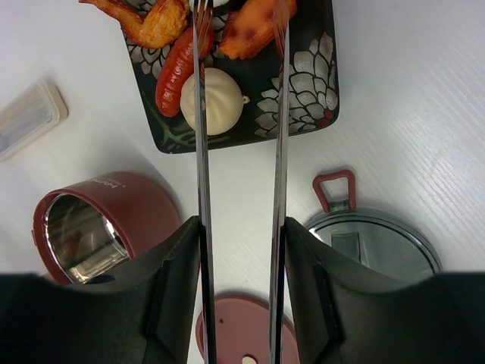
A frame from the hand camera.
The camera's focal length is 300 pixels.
Query: Could you tell me how far to the left or right the food at <162, 26> is from the fingers (cm)?
Result: For the food at <162, 26>: 7.2cm to the left.
Query: Tell me which way, left or right, the TCP should go for the black flowered tray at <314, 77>.
Result: I'm going with right.
Query: How far past the fingertips, in the pointing direction, is the black flowered tray (cm)?
Result: That'd be 14.2cm.
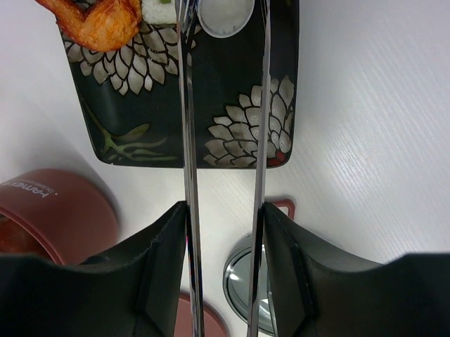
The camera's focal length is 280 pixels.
Query: Could you tell me how far to the left or right the black patterned tray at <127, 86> is from the fingers (cm)?
Result: For the black patterned tray: 8.9cm to the left.
Query: How far past the fingertips, in the pointing direction, is the black patterned tray (cm)?
Result: That'd be 13.9cm.
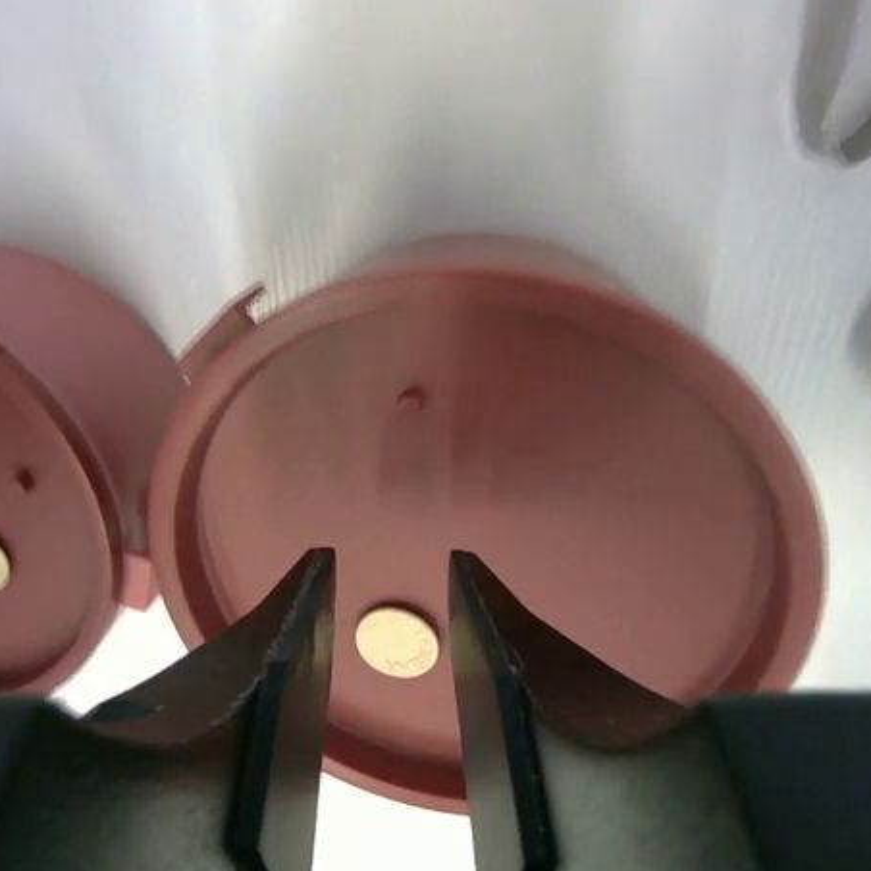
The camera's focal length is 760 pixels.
Query: Could you tell me how far to the left or right the maroon disc lid at <465, 395> is from the fingers (cm)?
Result: For the maroon disc lid at <465, 395>: 1.5cm to the right.
Query: How far past the fingertips, in the pointing direction, is the maroon disc lid at <465, 395> (cm)?
Result: That'd be 2.6cm.
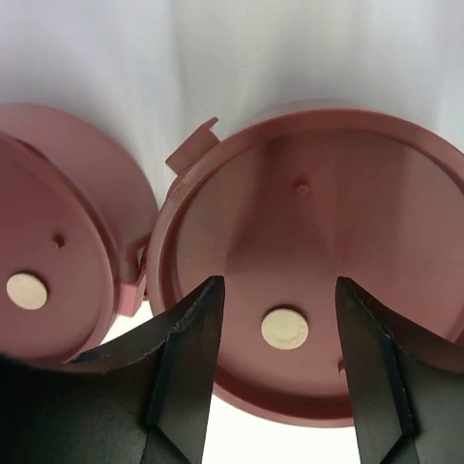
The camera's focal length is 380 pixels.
Query: Could you tell me how far to the left or right the lid at <310, 198> is from the fingers (cm)?
Result: For the lid at <310, 198>: 1.2cm to the right.
Query: How far past the fingertips, in the pointing direction, is the lid at <310, 198> (cm)?
Result: That'd be 2.0cm.
